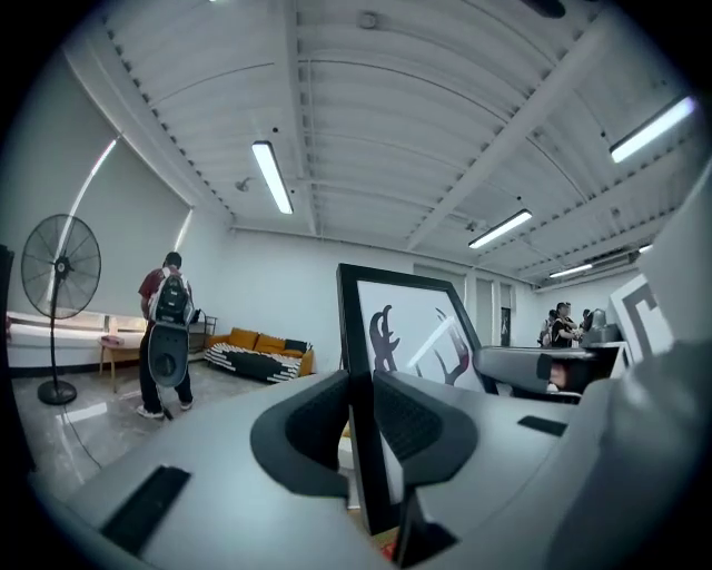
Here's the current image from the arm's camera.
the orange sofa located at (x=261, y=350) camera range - 2.6 meters
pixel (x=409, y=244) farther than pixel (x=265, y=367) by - 1.1 meters
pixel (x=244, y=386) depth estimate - 1.9 meters
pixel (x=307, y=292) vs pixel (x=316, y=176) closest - pixel (x=316, y=176)
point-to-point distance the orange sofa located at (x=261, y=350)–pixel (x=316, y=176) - 2.9 meters
